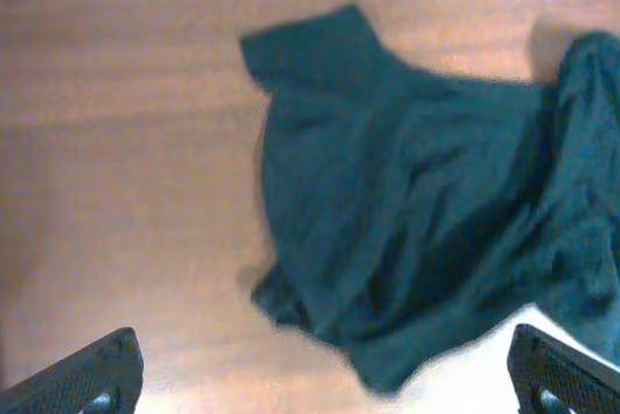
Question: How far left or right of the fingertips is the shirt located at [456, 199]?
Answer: 134 millimeters to the right

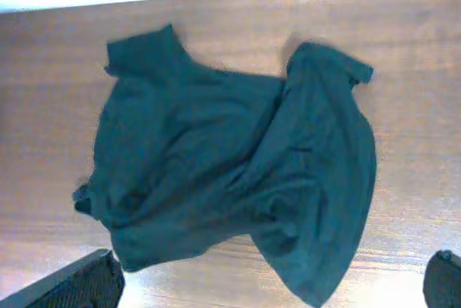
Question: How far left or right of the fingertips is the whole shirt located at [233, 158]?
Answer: 60 millimeters to the left

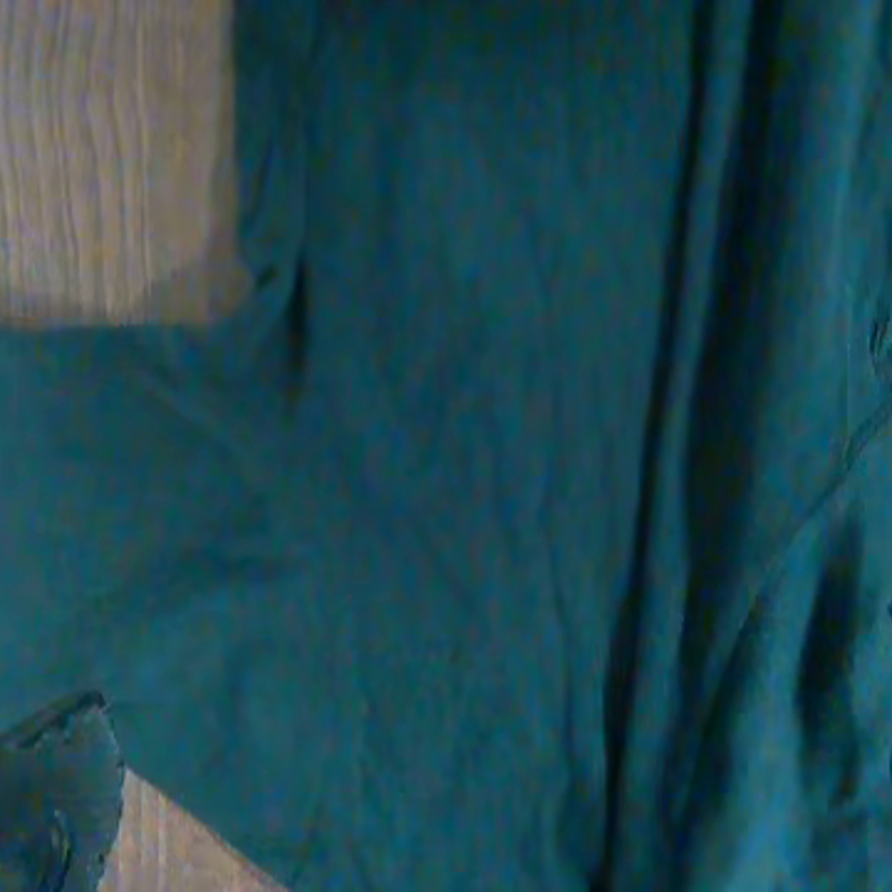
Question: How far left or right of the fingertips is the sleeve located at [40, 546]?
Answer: 150 millimeters to the left

